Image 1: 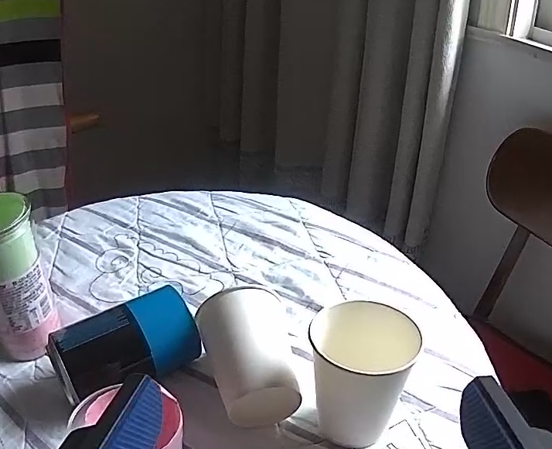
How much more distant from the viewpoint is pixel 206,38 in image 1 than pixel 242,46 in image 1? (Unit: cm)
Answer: 26
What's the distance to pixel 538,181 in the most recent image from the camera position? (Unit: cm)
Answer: 70
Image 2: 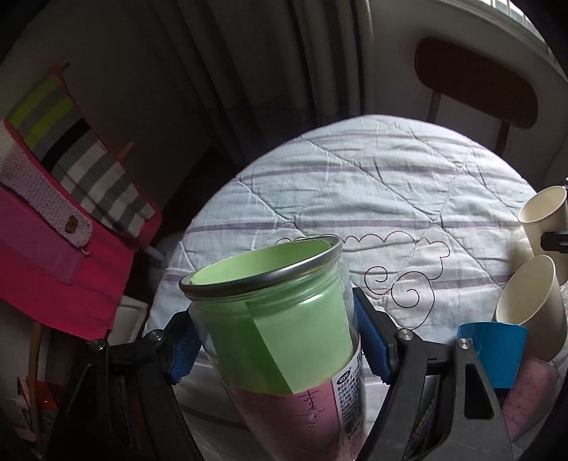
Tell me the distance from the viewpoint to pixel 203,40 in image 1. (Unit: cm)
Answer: 151
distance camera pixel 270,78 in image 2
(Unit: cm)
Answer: 65
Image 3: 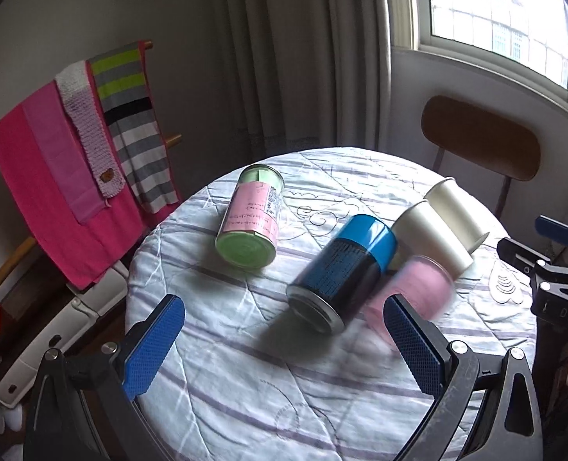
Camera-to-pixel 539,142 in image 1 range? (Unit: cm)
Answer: 70
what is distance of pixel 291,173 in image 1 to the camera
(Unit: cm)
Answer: 125
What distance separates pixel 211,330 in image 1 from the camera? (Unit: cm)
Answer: 33
